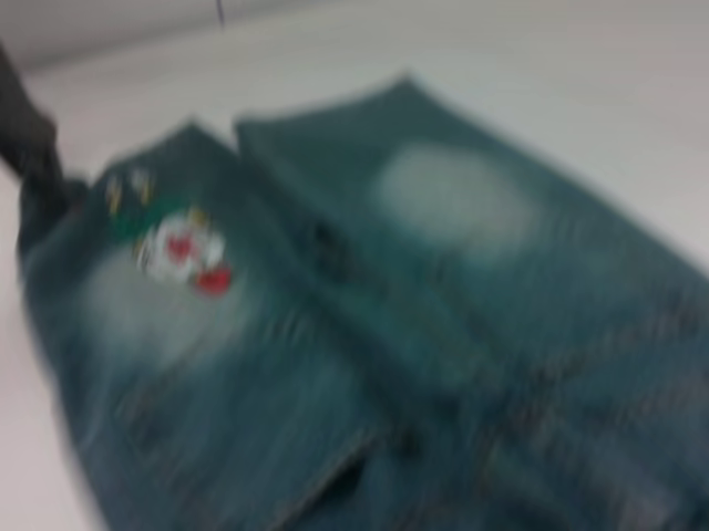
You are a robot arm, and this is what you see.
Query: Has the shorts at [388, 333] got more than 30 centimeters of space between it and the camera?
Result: Yes
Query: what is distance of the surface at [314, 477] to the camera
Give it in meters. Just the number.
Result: 0.327
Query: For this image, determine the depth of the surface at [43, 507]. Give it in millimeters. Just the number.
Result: 332
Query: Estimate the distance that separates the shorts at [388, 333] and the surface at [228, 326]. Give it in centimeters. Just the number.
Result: 10.0
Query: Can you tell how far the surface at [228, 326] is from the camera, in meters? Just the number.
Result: 0.414
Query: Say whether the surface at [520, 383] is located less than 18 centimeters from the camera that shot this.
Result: No
